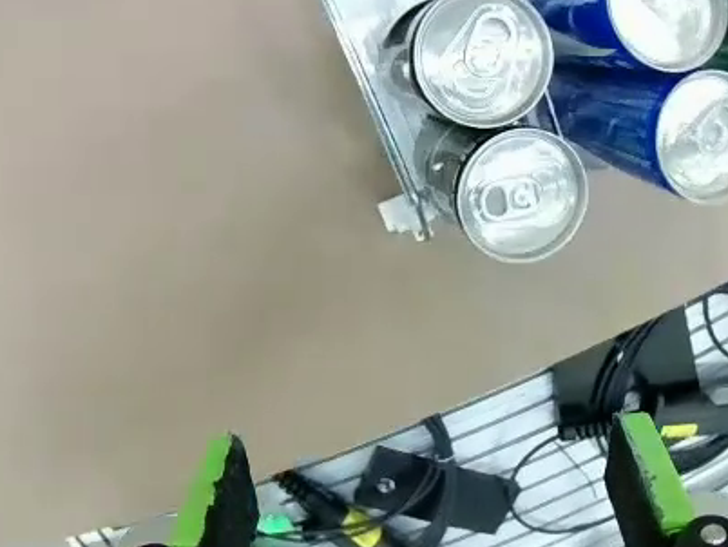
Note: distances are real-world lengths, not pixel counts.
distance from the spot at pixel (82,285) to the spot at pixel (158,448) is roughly 11.8 centimeters
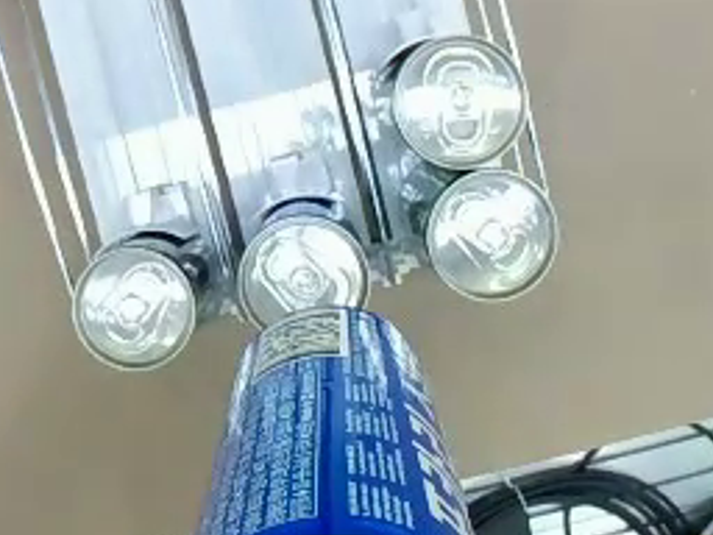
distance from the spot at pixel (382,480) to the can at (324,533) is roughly 2.1 centimeters
